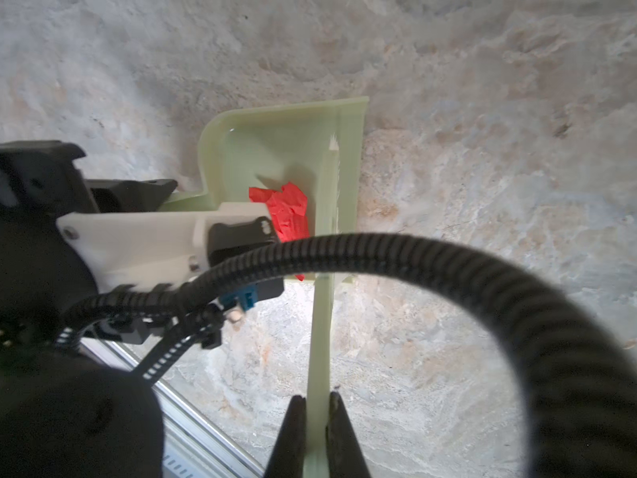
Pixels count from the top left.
1. Quick one: the point at 463,394 or the point at 616,282, which is farther out from the camera?
The point at 463,394 sits farther back.
2. The point at 299,245 or the point at 352,384: which one is farther away from the camera?
My answer is the point at 352,384.
3. Between the point at 165,285 and the point at 512,463, which is further from where the shot was taken?
The point at 512,463, I'd say.
4. What's the distance to the point at 144,311 from the camera position?
Roughly 10.2 cm.
